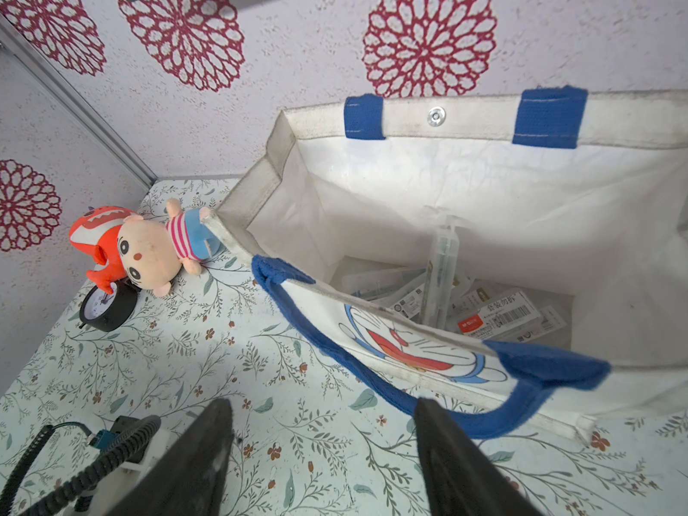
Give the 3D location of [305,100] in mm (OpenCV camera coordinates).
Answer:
(-68, -257, 495)

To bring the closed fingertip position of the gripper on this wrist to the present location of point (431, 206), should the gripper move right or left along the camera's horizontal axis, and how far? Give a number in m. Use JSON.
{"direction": "right", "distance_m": 0.089}

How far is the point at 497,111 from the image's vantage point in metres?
0.230

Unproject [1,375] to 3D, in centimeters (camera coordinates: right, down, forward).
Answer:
(-70.2, 22.4, 54.2)

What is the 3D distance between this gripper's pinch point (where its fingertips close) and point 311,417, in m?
0.293

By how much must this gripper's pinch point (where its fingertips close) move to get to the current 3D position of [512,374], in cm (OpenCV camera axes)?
(8.3, 0.1, 4.3)

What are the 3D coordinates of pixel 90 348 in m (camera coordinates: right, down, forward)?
(-0.468, 0.156, 0.501)

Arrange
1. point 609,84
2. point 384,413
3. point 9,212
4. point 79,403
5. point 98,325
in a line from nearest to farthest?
point 384,413, point 609,84, point 79,403, point 98,325, point 9,212

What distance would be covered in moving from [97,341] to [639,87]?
35.47 inches

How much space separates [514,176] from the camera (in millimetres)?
237

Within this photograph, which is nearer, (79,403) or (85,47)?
(79,403)

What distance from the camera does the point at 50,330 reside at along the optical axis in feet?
1.806

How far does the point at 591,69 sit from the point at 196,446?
0.529 metres

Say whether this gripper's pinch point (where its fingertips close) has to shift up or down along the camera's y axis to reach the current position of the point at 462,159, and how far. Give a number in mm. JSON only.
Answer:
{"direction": "up", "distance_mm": 128}

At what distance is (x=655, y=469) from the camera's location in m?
0.271

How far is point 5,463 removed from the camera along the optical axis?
16.79 inches

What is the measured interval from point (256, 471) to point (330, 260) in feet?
0.836

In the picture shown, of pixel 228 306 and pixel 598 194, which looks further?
pixel 228 306

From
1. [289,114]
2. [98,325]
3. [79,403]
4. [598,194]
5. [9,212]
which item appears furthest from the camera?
[9,212]

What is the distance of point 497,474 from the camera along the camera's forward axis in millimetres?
67

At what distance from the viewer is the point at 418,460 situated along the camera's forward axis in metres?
0.310

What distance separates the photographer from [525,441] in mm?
298

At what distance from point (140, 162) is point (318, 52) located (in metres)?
0.610

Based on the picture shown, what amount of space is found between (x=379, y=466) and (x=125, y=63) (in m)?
0.739

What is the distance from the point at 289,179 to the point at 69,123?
692 mm

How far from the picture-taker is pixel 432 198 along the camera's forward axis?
0.919 feet
